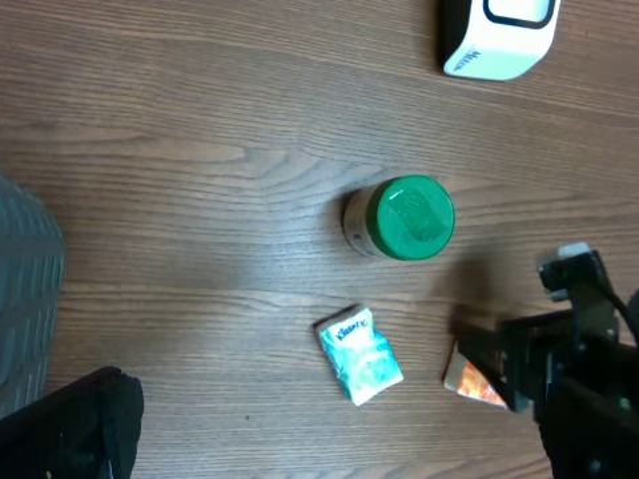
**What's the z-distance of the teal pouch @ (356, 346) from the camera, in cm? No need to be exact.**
roughly 37 cm

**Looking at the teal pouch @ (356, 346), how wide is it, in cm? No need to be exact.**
roughly 5 cm

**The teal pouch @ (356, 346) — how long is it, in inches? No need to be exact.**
roughly 3 in

